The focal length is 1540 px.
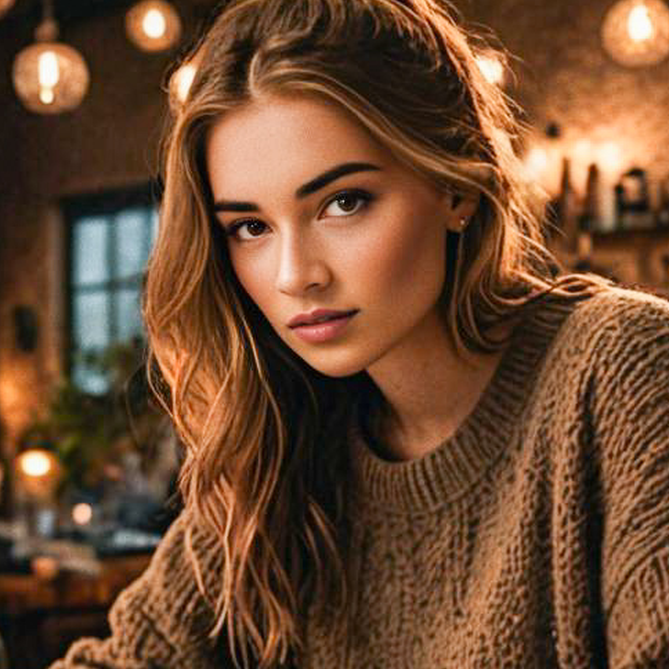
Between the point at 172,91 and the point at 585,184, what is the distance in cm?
539

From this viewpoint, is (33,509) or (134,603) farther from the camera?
(33,509)

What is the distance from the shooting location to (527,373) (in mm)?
1463

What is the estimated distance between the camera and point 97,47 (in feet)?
29.4

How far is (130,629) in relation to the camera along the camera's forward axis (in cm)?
158

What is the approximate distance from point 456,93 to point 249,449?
1.35 ft

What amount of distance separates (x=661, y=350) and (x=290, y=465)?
422 mm

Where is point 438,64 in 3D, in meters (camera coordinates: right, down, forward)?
(0.10, -0.26, 1.51)

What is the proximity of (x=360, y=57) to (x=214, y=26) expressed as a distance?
20 cm

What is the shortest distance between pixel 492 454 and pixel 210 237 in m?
0.37

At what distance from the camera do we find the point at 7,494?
8.96 metres

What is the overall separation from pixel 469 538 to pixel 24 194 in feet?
27.1

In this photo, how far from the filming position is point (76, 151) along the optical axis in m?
9.07

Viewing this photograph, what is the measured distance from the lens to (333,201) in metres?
1.42

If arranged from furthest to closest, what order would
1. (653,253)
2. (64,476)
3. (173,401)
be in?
(64,476)
(653,253)
(173,401)

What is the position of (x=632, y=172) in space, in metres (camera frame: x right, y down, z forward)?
(1.27, -0.69, 6.68)

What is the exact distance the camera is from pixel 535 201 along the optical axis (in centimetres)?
177

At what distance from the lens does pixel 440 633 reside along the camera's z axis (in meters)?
1.43

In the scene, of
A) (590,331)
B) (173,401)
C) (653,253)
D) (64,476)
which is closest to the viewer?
(590,331)

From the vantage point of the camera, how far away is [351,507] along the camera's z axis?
5.09ft

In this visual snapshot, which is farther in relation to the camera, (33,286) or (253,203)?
(33,286)

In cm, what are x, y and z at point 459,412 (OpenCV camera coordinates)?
(12, 8, 153)

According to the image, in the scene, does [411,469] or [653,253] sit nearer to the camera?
[411,469]
